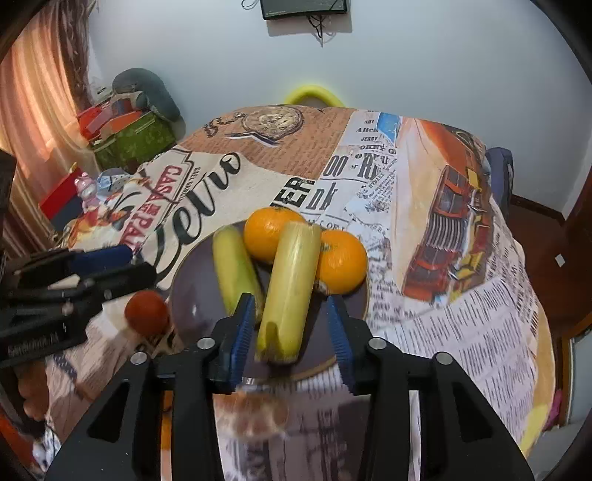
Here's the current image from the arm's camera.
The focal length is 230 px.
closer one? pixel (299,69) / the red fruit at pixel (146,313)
The red fruit at pixel (146,313).
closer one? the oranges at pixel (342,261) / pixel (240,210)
The oranges at pixel (342,261).
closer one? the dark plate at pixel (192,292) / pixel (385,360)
Pixel (385,360).
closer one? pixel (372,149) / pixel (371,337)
Pixel (371,337).
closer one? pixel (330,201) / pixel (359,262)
Pixel (359,262).
